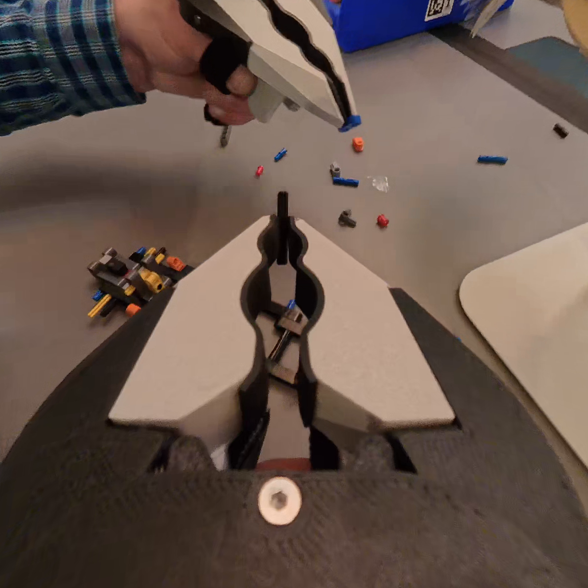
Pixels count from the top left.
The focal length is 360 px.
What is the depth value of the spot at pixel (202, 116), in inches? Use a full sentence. Along the camera's viewing axis, the spot at pixel (202, 116) is 15.4in out.
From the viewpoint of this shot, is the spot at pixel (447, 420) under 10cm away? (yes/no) yes
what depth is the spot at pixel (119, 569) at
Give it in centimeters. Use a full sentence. The z-distance from the camera to the spot at pixel (119, 569) is 4.7cm.
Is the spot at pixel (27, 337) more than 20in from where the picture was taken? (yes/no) no
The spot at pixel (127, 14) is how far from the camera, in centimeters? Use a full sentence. The range from the camera to the spot at pixel (127, 14) is 23.2cm.
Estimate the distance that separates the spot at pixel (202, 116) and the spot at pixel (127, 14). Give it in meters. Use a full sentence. The Euclidean distance from the spot at pixel (202, 116) to the spot at pixel (127, 14) measures 0.160m.
